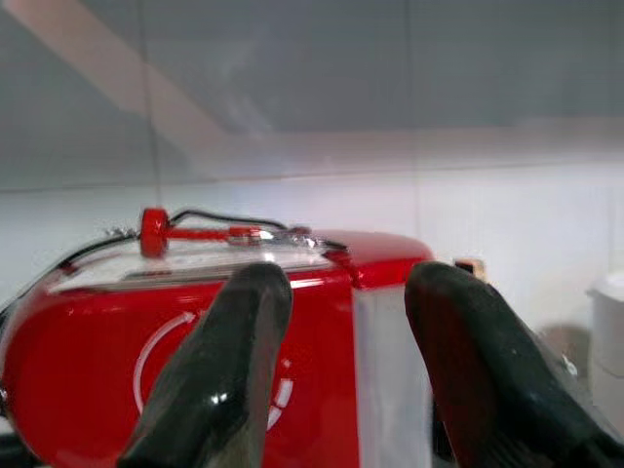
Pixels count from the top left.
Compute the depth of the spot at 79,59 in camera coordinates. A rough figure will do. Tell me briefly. The z-distance from the camera to the spot at 79,59 is 39 centimetres.
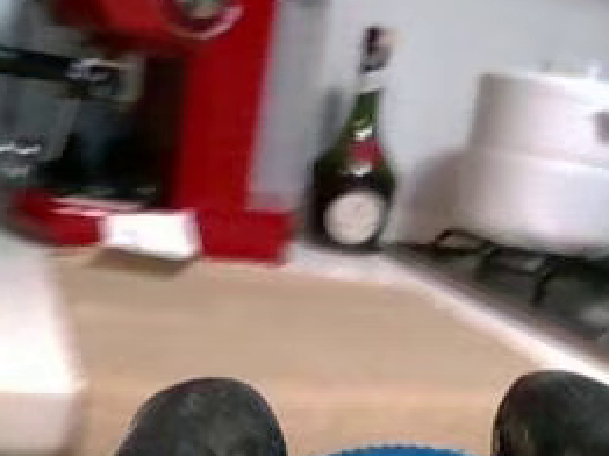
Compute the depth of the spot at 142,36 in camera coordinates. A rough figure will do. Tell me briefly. The z-distance from the camera to the spot at 142,36 is 79 centimetres.
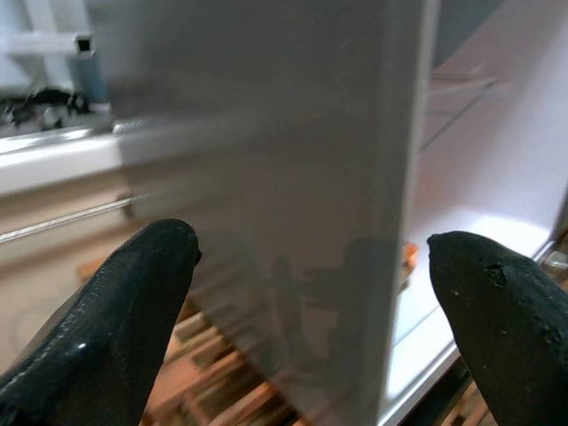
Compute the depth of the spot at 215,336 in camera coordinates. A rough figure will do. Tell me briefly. The z-distance from the camera to the spot at 215,336 is 37 centimetres.
